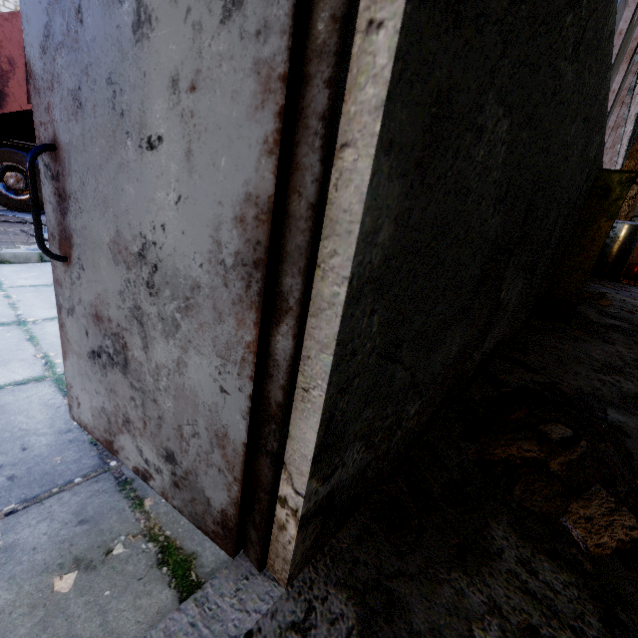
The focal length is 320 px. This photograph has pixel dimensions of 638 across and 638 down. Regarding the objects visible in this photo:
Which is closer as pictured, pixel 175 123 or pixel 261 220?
pixel 261 220

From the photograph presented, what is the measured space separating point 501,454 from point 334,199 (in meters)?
1.83

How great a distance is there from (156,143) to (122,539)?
144 centimetres

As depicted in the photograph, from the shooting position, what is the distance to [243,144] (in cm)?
75

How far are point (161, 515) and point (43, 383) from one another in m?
1.33

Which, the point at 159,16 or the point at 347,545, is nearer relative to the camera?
the point at 159,16

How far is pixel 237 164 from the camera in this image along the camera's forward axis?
768 mm

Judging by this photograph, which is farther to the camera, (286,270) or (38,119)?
(38,119)

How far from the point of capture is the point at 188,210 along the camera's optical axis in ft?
2.91

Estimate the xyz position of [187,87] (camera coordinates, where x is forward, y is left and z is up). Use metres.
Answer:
(0.79, 0.33, 0.58)

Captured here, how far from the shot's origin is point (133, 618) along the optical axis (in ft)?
3.41

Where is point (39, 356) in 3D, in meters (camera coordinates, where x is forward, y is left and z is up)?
(2.29, 2.00, -0.27)

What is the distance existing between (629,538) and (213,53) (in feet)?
7.78

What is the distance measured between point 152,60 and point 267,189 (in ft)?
1.65

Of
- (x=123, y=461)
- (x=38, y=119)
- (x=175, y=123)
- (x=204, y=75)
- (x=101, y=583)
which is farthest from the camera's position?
(x=123, y=461)

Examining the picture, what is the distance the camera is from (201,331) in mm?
971

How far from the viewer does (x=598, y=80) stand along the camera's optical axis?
2244mm

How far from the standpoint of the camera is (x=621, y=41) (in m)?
2.66

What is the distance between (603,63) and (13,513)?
13.5 feet

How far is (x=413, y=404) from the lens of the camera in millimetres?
1518

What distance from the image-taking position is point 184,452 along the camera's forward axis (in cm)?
117

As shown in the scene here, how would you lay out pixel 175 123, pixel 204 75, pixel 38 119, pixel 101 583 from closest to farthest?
pixel 204 75 < pixel 175 123 < pixel 101 583 < pixel 38 119

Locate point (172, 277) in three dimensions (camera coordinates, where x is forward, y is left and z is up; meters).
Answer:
(0.99, 0.45, 0.13)
